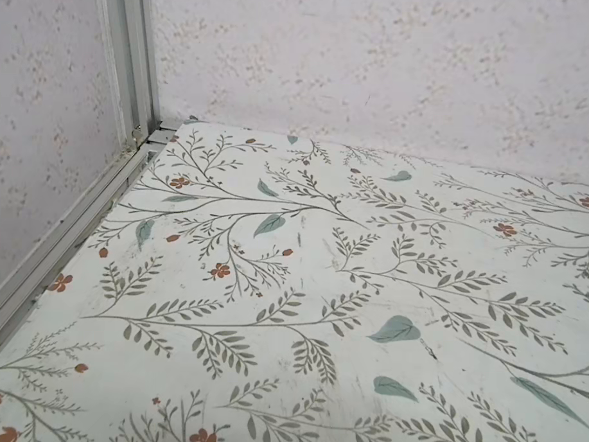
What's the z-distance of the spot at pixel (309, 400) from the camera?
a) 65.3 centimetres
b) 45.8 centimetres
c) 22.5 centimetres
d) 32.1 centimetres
c
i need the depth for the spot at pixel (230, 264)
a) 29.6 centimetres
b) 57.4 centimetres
a
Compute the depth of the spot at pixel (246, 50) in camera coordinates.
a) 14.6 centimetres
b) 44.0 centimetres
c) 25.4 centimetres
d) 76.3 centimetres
b
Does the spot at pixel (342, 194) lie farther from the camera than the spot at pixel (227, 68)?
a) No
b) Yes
a
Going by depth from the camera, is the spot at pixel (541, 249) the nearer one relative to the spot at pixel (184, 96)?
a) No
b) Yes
b
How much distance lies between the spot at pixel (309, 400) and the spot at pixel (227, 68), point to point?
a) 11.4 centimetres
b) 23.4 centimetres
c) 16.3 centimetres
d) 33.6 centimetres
d
